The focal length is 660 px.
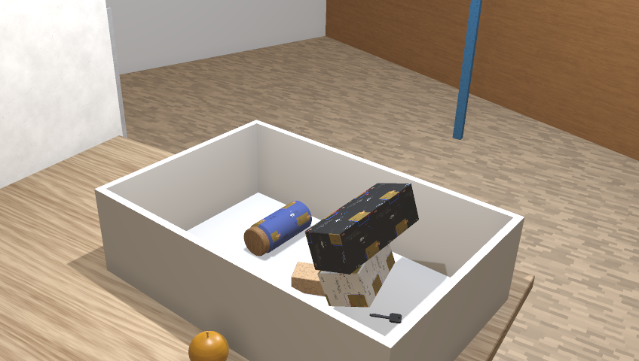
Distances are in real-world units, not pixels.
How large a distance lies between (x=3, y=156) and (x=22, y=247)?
0.284 m

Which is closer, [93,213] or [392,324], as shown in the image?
[392,324]

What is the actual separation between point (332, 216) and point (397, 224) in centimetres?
11.1

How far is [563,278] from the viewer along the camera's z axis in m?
2.513

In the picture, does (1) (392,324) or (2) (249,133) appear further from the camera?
(2) (249,133)

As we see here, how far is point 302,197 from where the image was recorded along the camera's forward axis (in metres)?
1.374

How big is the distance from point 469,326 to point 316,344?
27.4cm

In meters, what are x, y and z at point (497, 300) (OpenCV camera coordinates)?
(0.300, 0.202, 1.105)

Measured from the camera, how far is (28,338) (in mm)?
1039

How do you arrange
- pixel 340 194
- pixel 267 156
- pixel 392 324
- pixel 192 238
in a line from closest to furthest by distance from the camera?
pixel 192 238
pixel 392 324
pixel 340 194
pixel 267 156

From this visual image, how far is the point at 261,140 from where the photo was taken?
4.558 ft

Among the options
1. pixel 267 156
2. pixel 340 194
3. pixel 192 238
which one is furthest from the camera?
pixel 267 156

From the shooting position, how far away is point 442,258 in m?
1.197

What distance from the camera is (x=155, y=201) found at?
1.222 meters

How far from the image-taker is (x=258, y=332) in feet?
3.160

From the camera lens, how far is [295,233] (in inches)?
50.34

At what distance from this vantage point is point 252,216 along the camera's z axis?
1.371 metres

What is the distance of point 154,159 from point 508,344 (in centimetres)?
132.6

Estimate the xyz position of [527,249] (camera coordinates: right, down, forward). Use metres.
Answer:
(0.847, 0.281, 2.682)

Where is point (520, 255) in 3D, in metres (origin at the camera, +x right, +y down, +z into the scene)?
(0.807, 0.301, 2.643)

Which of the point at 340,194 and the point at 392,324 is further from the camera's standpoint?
the point at 340,194

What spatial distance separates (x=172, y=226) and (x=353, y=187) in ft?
1.280

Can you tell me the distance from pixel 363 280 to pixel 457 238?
0.225 meters
